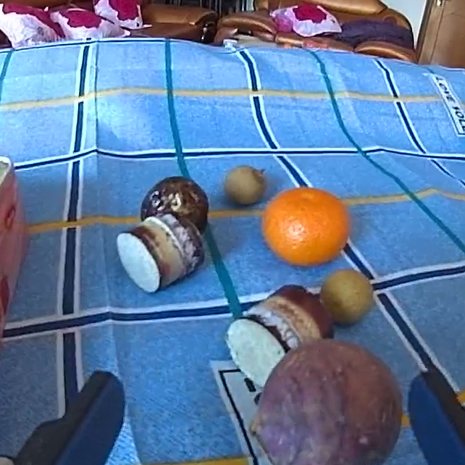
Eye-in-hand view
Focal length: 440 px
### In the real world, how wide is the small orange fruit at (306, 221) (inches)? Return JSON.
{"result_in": 1.8}

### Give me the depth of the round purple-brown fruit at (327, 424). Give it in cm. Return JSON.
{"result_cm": 11.3}

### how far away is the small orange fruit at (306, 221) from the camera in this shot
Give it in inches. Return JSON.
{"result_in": 8.9}

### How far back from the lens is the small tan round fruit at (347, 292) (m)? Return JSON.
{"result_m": 0.201}

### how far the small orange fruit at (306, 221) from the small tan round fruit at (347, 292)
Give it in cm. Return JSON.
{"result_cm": 4.6}

